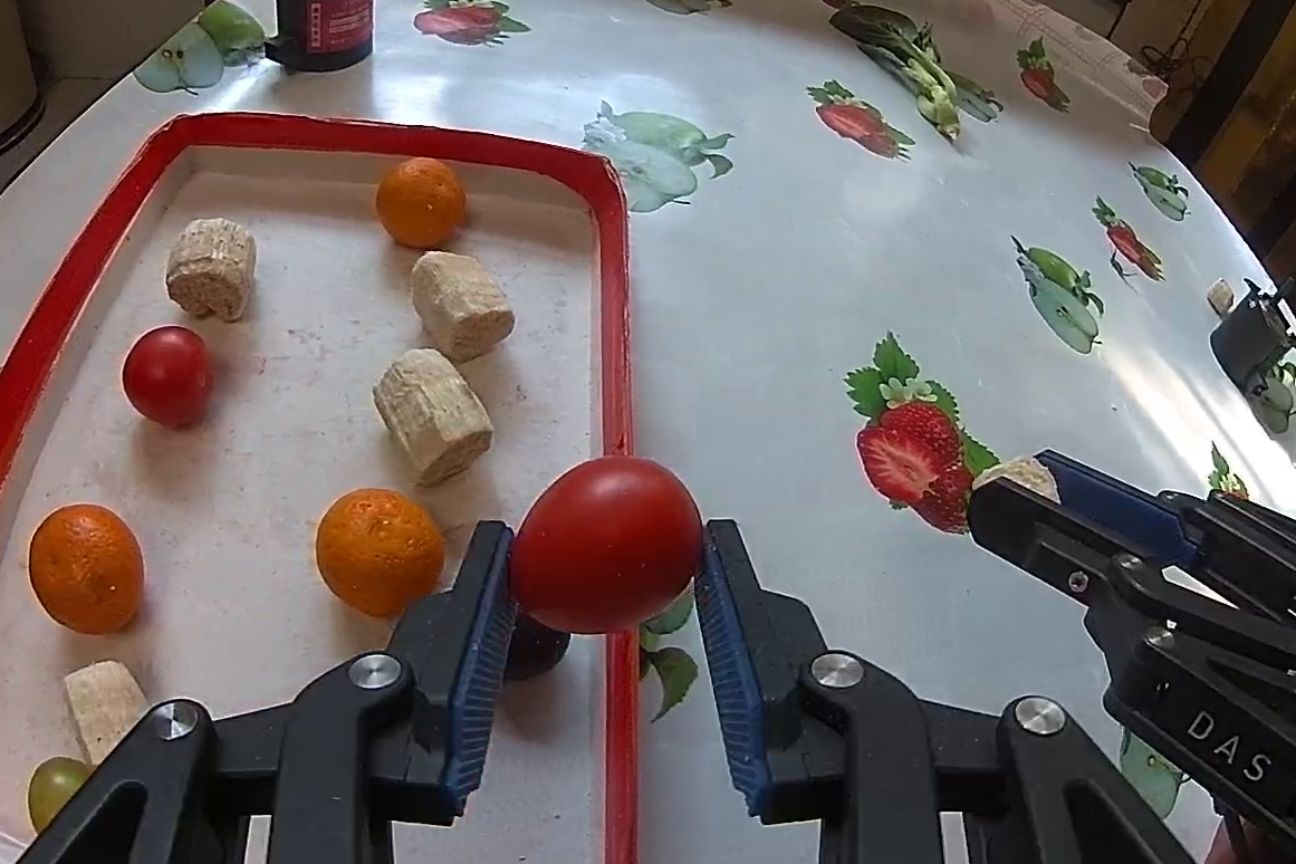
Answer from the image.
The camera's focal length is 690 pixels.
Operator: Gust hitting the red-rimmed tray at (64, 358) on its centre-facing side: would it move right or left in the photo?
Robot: Left.
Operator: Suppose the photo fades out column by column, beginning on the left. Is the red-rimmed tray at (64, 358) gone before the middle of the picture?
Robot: Yes.
